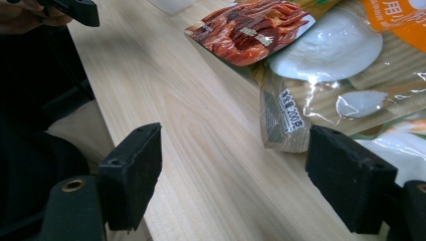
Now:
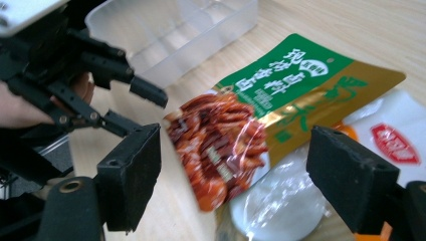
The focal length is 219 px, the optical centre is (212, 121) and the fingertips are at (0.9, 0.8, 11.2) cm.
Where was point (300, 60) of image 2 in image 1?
out of view
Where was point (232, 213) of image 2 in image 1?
[276, 70]
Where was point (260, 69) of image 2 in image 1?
out of view
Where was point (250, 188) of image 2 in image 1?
[294, 45]
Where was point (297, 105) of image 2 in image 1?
out of view
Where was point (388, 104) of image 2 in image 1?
out of view
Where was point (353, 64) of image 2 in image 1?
out of view
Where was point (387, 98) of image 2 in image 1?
out of view
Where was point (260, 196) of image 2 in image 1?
[307, 48]
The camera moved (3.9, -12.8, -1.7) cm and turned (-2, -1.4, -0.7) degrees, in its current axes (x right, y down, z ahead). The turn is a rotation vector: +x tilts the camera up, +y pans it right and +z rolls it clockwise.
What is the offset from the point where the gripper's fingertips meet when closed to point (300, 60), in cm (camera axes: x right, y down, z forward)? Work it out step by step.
Same point in image 1: out of view, so can't triangulate
Depth ≈ 27.8 cm
Right of the camera = (x − centre x) × depth / focal length = (300 − 212) × 27.8 / 219 = 11.2 cm
Down from the camera = (y − centre y) × depth / focal length = (60 − 121) × 27.8 / 219 = -7.7 cm
Offset = (right, down, depth) − fingertips = (11.2, -7.7, 27.8) − (0.9, 0.8, 11.2) = (10.3, -8.5, 16.6) cm
Would the fingertips close on that exact spot? no
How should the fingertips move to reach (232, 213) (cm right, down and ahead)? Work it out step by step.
Same point in image 1: (276, 70)
Lens distortion: small
Without the rotation = (276, 70) rotated by (2, 1.4, 0.7) degrees = (283, 62)
Parallax in y = 62 − 213 = -151 px
Pixels from centre = 62 − 121 = -59 px
Depth = (focal length × move down − pixels from centre × move ahead) / parallax = (219 × (-12.8) − (-59) × (-1.7)) / (-151) = (-2803.2 − 100.3) / (-151) = -2903.5 / (-151) = 19.2 cm
Right of the camera = (x − centre x) × depth / focal length = (232 − 212) × 19.2 / 219 = 1.8 cm
Down from the camera = (y − centre y) × depth / focal length = (213 − 121) × 19.2 / 219 = 8.1 cm
Offset = (right, down, depth) − fingertips = (1.8, 8.1, 19.2) − (0.9, 0.8, 11.2) = (0.9, 7.3, 8.0) cm
Would the fingertips close on that exact spot? no
